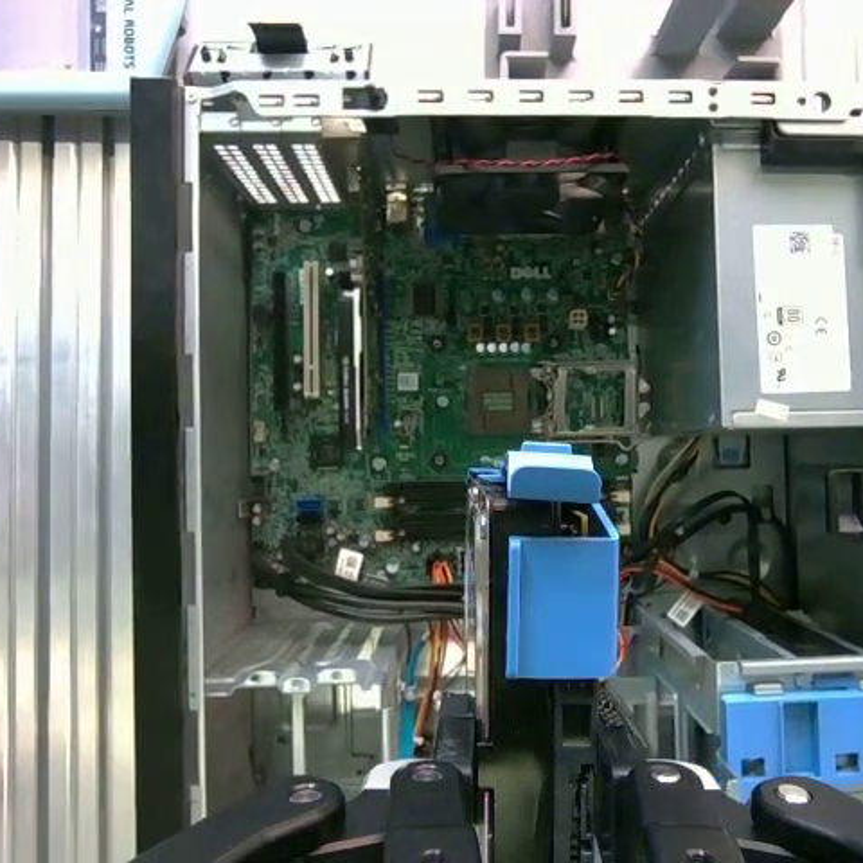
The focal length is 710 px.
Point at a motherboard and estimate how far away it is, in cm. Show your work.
Position in the image: (416, 351)
Endpoints: (253, 393), (641, 395)
Span in the image = sqrt((641 - 253)^2 + (395 - 393)^2) = 388 px
True span ≈ 24.4 cm
Depth = focal length * true span / span in the image = 710 * 24.4 / 388 = 44.6 cm
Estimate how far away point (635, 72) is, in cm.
48.1
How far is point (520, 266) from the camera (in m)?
0.464
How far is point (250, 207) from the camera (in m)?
0.453
